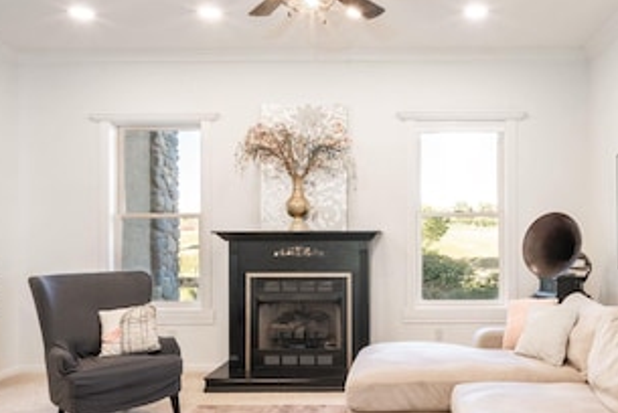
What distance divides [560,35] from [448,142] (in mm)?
1278

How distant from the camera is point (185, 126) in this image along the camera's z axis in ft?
17.6

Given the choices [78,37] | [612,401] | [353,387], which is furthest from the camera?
[78,37]

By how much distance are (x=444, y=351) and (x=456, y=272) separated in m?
1.63

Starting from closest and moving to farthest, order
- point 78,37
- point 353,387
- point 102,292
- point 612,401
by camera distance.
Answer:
point 612,401 → point 353,387 → point 102,292 → point 78,37

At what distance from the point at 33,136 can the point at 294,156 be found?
7.72 ft

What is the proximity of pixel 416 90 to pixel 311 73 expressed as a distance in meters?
0.94

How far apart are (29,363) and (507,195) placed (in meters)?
4.45

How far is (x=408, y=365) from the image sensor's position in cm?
303

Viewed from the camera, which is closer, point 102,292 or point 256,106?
point 102,292

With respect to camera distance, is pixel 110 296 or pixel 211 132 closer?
pixel 110 296

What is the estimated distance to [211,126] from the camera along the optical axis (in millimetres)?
5224

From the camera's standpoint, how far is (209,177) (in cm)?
521

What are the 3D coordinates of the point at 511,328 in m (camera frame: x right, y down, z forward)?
(1.37, 0.82, 3.55)

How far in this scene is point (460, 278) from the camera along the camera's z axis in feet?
16.0

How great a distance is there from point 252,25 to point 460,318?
2.94 meters

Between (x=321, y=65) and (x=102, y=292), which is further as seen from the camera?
(x=321, y=65)

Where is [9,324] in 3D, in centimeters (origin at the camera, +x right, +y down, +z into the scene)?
(-250, 104, 531)

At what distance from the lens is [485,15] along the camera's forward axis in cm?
398

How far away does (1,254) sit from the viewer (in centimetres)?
526

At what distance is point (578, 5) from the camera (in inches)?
147

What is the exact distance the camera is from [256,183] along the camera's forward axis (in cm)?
512

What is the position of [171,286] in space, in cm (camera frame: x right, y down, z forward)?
(-118, 74, 535)
